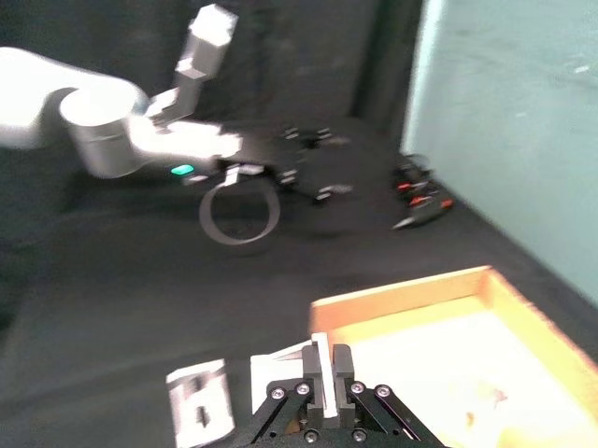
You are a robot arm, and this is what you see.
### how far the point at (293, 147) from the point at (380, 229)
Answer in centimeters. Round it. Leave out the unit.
18

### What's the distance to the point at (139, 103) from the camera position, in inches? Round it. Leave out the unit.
15

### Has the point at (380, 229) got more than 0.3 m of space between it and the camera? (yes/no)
Yes

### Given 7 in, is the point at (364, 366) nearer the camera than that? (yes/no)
No

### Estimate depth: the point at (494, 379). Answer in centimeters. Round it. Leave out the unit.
33

